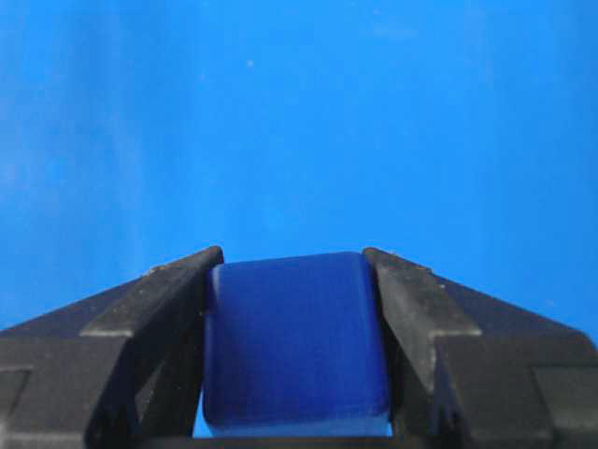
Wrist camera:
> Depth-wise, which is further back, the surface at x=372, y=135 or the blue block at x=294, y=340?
The surface at x=372, y=135 is further away.
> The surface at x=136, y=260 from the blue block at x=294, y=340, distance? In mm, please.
The distance is about 269 millimeters.
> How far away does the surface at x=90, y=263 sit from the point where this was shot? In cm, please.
It's about 37.5 centimeters away.
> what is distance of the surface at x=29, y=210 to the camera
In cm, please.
Approximately 38.0 centimeters.
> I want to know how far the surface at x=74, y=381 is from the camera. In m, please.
0.079 meters or so.
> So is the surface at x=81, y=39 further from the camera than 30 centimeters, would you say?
Yes
